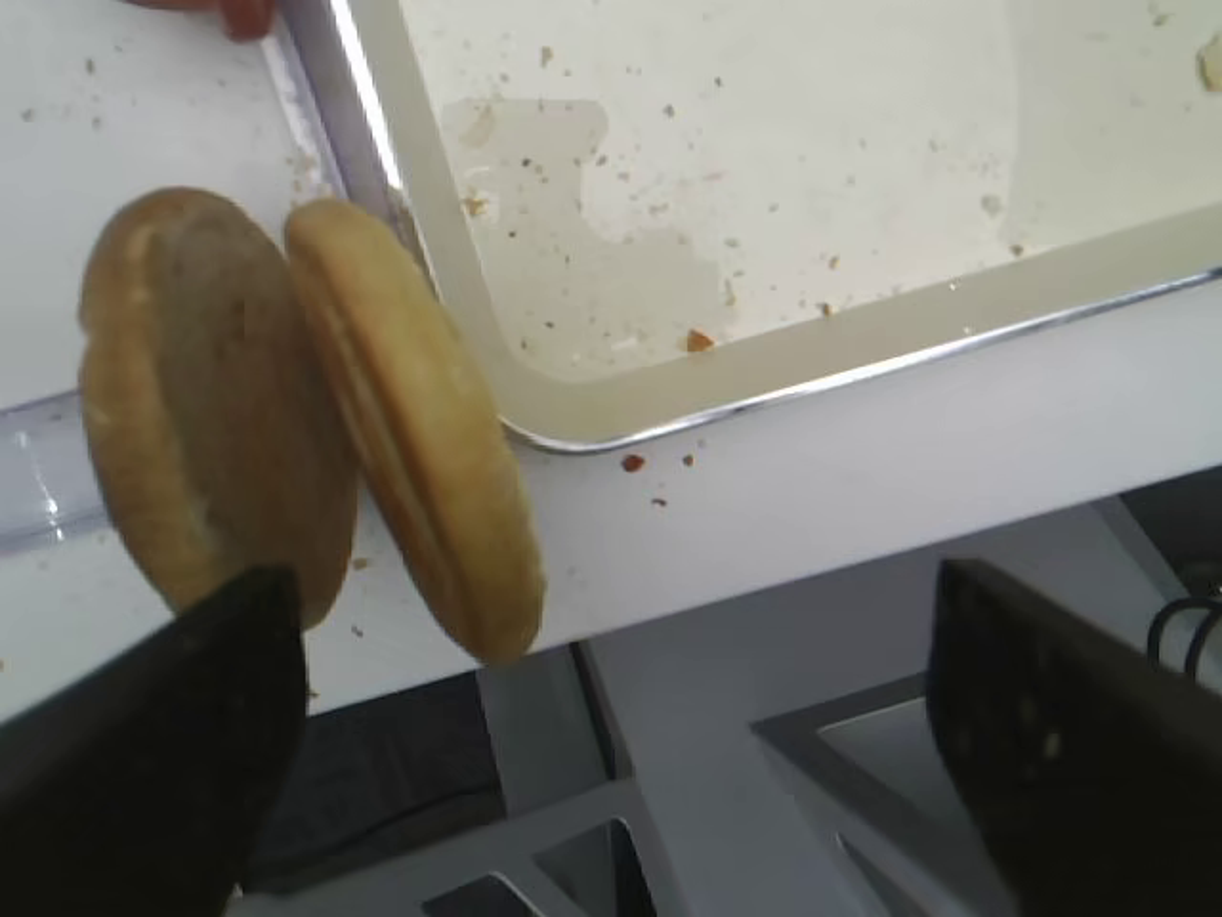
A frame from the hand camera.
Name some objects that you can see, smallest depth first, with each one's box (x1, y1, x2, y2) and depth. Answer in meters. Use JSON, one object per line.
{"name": "brown bread bun", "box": [286, 201, 544, 661], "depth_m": 0.139}
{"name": "brown bread bun", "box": [80, 189, 357, 627], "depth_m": 0.152}
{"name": "white tray", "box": [286, 0, 1222, 451], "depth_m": 0.225}
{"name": "clear plastic object", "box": [0, 392, 107, 554], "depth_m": 0.233}

